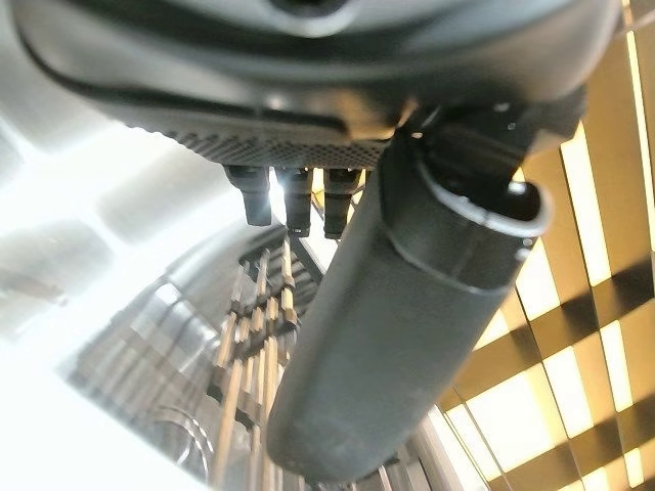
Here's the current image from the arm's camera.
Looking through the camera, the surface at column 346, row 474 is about 86 mm away.
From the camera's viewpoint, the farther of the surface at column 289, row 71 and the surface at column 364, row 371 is the surface at column 364, row 371.
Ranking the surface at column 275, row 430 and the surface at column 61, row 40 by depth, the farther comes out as the surface at column 275, row 430.
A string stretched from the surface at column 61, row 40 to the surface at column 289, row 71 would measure 33 mm.
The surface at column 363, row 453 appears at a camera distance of 80 mm.
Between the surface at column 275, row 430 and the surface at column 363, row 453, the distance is 29 mm.
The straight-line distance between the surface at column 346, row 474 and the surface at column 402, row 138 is 87 mm.
